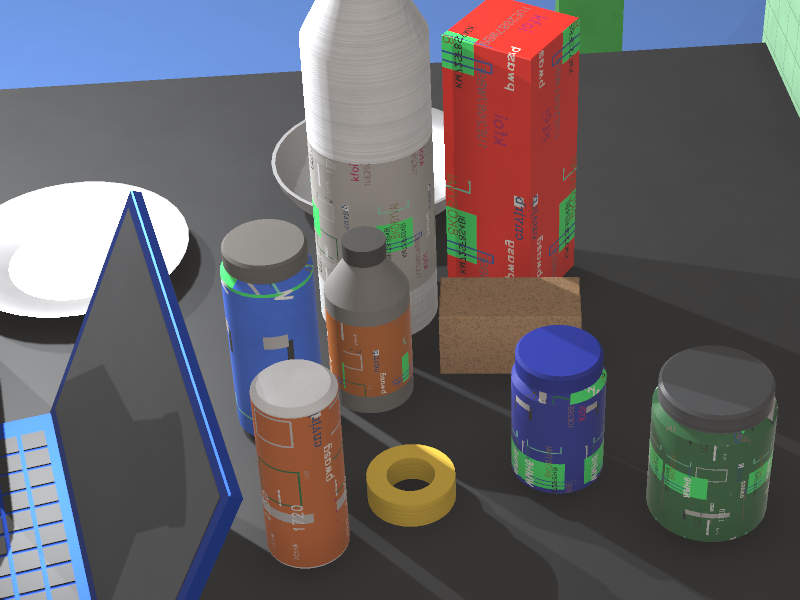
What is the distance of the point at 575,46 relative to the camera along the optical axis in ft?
4.073

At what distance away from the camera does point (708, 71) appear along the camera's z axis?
1590 mm

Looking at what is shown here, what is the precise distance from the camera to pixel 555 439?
1.125 meters

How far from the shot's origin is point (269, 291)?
3.709 feet

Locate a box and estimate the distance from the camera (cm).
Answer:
[510, 140], 123.8 cm

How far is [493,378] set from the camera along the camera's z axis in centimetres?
125.9

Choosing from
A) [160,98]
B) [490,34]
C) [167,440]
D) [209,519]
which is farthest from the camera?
[160,98]

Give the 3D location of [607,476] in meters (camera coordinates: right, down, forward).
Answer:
(0.138, 0.117, 1.174)

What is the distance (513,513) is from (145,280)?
28.2 centimetres

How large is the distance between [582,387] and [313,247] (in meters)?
0.356

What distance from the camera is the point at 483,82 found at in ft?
4.014

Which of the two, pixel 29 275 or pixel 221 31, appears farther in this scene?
pixel 221 31

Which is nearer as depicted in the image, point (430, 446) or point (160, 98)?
point (430, 446)

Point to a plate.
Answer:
[71, 244]

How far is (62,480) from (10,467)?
0.039 meters

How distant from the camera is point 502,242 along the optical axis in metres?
1.296

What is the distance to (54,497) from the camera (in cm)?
115.9

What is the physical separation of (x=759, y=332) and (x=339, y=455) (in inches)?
14.71

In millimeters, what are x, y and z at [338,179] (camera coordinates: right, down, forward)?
(-42, -83, 1218)
